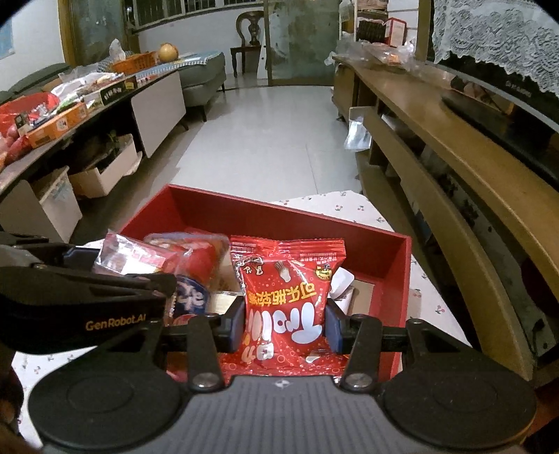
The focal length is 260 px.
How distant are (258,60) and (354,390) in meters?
3.209

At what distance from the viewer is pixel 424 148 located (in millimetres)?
412

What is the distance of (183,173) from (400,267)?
1.003m

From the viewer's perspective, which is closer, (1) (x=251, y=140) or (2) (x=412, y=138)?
(2) (x=412, y=138)

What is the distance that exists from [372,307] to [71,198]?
77.5cm

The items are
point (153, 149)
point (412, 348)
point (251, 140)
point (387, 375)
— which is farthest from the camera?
point (251, 140)

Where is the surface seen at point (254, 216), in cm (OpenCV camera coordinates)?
(-2.7, -2.7, 27.1)

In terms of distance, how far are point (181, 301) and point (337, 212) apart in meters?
0.245

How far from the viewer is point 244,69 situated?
2.701 meters

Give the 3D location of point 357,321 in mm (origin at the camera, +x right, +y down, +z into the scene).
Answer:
(31, 31, 98)

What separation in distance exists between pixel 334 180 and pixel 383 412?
3.068 feet

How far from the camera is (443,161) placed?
1.111 feet

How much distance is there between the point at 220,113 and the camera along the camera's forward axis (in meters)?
1.568

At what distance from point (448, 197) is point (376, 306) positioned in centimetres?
20.5

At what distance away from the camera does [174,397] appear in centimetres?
4.7

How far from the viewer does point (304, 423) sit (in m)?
0.043

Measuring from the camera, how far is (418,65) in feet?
2.023

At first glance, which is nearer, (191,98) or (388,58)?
(388,58)

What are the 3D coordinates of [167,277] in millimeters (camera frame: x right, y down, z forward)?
(-75, 23, 159)

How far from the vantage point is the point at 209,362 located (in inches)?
2.50

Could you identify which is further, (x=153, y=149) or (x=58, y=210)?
(x=153, y=149)

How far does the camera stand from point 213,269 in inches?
9.20

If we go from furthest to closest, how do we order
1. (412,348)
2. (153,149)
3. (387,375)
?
(153,149) > (387,375) > (412,348)
